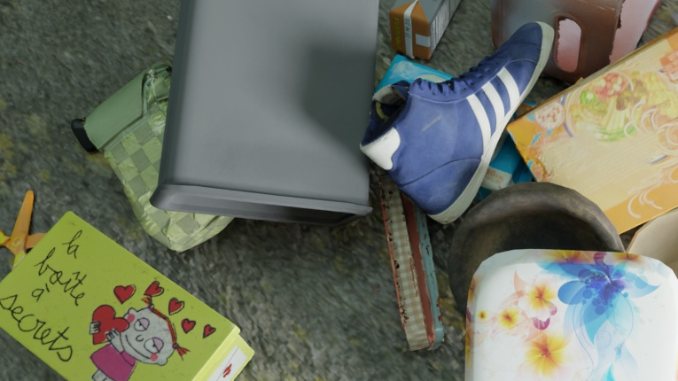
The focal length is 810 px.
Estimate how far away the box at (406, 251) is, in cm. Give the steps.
Opposite edges: (388, 177), (420, 350)
True size ≈ 17.4 cm
Size in pixels = √((420 - 388)² + (350 - 177)²) = 176 px
Depth = focal length × true size / size in pixels = 810 × 17.4 / 176 = 80.1 cm
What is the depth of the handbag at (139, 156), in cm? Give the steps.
Opposite edges: (118, 90), (219, 233)
True size ≈ 18.1 cm
Size in pixels = √((219 - 118)² + (233 - 90)²) = 175 px
Depth = focal length × true size / size in pixels = 810 × 18.1 / 175 = 83.8 cm
